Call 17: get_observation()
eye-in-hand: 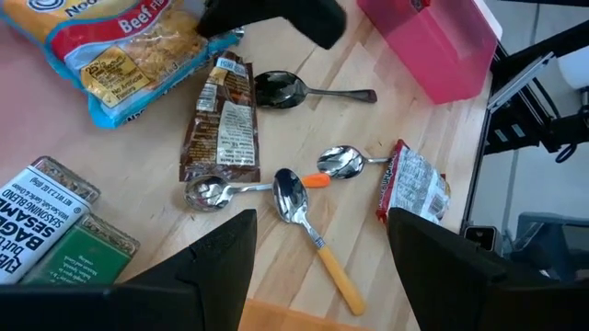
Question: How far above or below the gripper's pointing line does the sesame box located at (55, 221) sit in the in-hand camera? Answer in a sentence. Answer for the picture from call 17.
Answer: In the eye-in-hand camera, the up/down gap between the gripper's aim and the sesame box located at (55, 221) is 3.8 centimeters down.

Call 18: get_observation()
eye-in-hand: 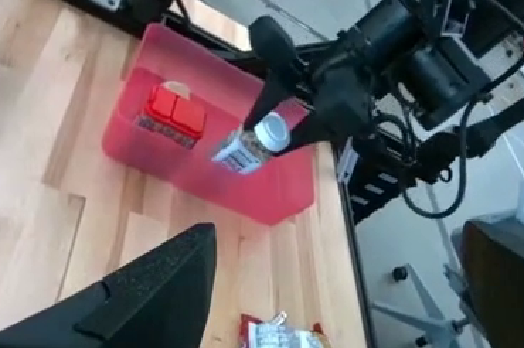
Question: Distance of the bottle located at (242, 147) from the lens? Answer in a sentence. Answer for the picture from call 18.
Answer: The camera's distance to the bottle located at (242, 147) comes out to 48.6 centimeters.

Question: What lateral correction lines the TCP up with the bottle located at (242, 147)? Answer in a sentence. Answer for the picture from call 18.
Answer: The side offset from the fingertips to the bottle located at (242, 147) works out to 7.2 centimeters to the left.

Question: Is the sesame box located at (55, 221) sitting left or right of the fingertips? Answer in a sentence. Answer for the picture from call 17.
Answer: The lateral correction needed for the sesame box located at (55, 221) is to the left.

